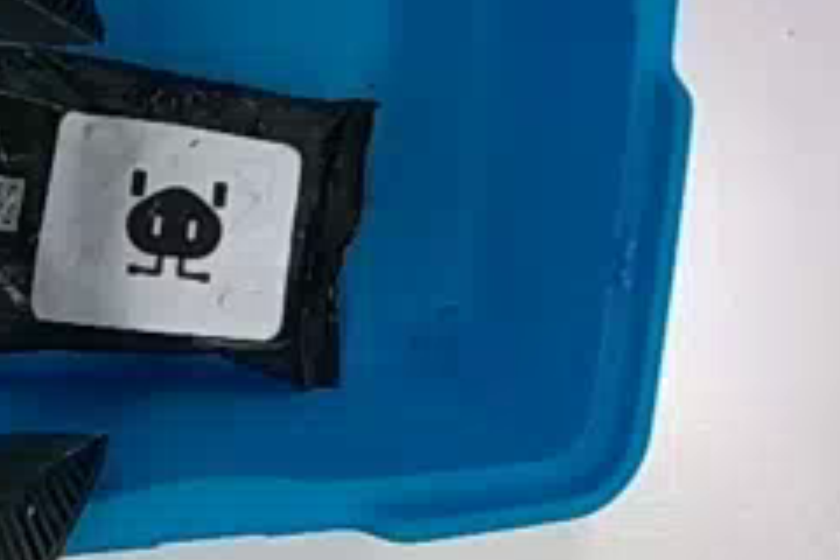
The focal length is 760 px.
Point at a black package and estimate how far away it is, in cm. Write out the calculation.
Location: (96, 204)
Endpoints: (70, 348), (120, 65)
Apparent size = √((120 - 70)² + (348 - 65)²) = 287 px
Real size ≈ 7.8 cm
Depth = focal length · real size / apparent size = 760 · 7.8 / 287 = 20.7 cm
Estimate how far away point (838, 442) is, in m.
0.339
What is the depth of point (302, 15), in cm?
23.8
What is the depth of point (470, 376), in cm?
25.4
